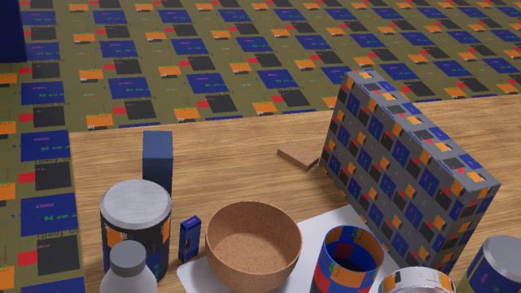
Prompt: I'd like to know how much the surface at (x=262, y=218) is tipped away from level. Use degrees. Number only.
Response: 80

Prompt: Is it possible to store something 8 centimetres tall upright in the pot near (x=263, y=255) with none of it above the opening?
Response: No.

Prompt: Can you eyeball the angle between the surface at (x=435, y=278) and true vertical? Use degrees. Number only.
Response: 83

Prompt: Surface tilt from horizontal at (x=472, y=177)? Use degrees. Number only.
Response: 0

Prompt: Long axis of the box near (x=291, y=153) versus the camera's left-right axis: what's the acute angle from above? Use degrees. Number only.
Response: 38

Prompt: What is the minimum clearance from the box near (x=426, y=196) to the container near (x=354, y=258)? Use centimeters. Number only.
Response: 8

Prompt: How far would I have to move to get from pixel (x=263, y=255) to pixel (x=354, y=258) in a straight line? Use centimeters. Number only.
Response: 12

